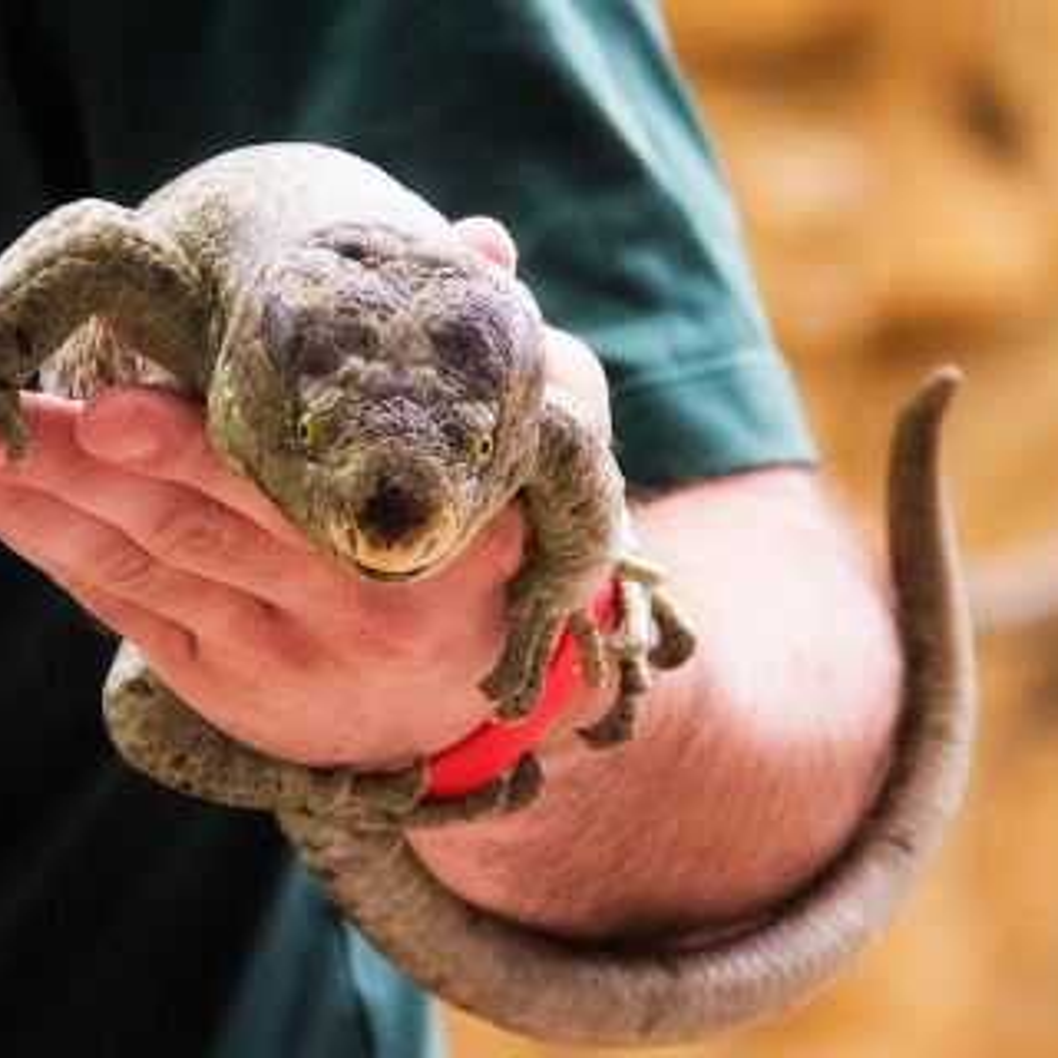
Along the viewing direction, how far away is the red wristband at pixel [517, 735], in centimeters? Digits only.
60.7
